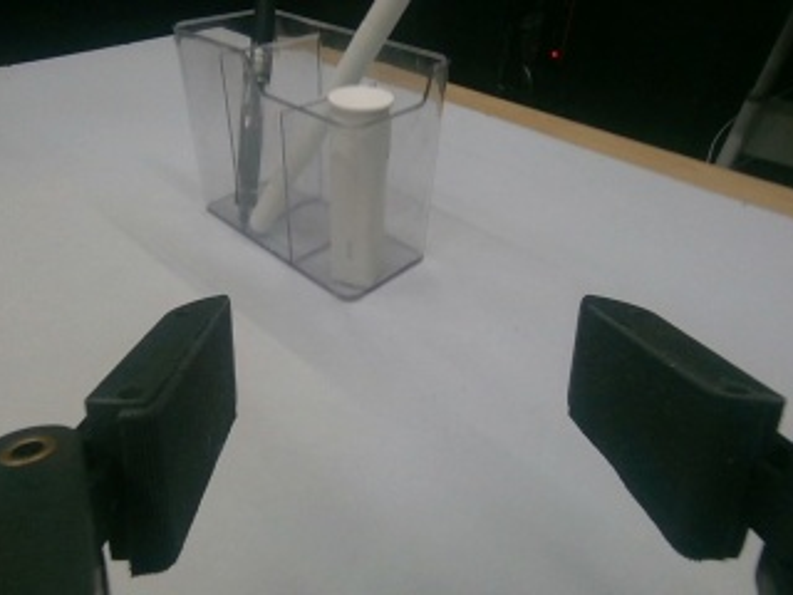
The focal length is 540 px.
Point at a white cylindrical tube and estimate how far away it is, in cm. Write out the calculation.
Position in the image: (360, 105)
Edges: (360, 88), (360, 286)
Size in the image = 286 - 88 = 198 px
Physical size: about 8.9 cm
Distance = focal length * physical size / size in the image = 540 * 8.9 / 198 = 24.3 cm
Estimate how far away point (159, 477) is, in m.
0.066
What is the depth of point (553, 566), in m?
0.161
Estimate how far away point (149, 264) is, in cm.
27.9
